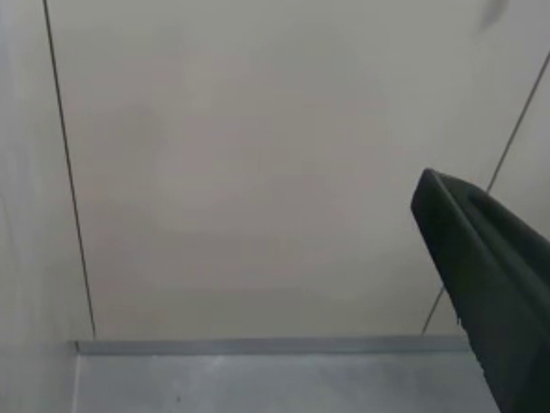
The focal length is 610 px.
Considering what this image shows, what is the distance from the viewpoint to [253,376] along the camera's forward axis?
0.805 metres

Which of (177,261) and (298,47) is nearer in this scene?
(298,47)

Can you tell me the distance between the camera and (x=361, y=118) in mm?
524

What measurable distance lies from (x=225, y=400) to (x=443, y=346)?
0.308 meters

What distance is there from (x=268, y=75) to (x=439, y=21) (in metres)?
0.127

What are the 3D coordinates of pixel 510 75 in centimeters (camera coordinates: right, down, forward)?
(17.8, -10.2, 52.0)

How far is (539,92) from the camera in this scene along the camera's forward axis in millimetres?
537

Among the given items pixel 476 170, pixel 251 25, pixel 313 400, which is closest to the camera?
pixel 251 25

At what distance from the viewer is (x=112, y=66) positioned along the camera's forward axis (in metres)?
0.458

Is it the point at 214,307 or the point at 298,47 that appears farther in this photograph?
the point at 214,307

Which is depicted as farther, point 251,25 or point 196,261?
point 196,261

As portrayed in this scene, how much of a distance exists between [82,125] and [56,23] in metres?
0.094

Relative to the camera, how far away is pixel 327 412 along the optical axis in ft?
2.586

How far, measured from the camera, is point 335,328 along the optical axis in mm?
739

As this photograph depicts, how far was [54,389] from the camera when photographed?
1.976 feet

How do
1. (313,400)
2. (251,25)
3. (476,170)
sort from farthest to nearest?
(313,400) → (476,170) → (251,25)

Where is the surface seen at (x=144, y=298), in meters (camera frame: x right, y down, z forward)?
(-0.147, 0.103, 0.663)

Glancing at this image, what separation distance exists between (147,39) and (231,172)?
14.8 cm

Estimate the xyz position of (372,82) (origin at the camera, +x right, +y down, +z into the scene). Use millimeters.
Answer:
(72, -97, 501)

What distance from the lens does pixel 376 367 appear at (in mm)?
852

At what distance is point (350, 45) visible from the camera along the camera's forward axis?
0.475m

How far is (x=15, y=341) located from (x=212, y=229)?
22.1cm

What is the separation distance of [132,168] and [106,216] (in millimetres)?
69
